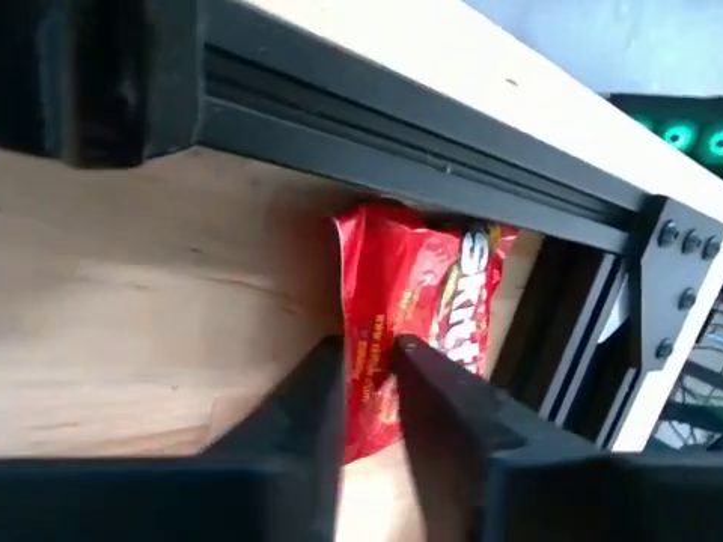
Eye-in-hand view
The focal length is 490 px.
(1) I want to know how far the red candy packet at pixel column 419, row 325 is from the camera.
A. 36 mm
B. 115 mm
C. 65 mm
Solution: B
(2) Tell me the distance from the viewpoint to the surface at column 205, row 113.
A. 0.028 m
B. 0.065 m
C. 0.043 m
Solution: B
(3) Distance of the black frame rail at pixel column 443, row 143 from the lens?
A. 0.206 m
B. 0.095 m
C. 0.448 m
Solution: B
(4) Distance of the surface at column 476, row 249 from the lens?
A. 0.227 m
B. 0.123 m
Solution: B
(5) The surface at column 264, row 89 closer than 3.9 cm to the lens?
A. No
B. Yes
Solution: A
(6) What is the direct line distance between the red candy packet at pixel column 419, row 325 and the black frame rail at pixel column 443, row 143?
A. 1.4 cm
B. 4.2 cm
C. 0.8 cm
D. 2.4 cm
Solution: B
